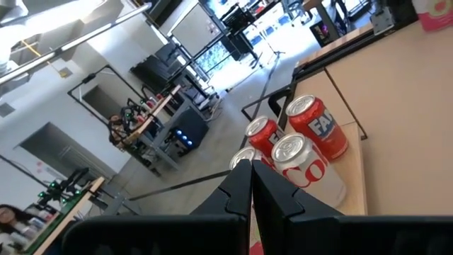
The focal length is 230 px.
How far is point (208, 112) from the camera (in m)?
4.674
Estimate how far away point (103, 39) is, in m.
4.067
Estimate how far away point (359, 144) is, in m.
0.412
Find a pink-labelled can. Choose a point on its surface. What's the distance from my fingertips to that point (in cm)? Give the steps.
Where the fingertips would meet: pixel (249, 170), depth ≈ 11.0 cm
Pink-labelled can: pixel (302, 165), depth ≈ 31.1 cm
Forward = object depth - fingertip depth = 31.1 - 11.0 = 20.1 cm
Right of the fingertips ≈ 9.1 cm
Down from the fingertips ≈ 2.9 cm
Distance = √(forward² + right² + down²) = √(20.1² + 9.1² + 2.9²) = 22.3 cm
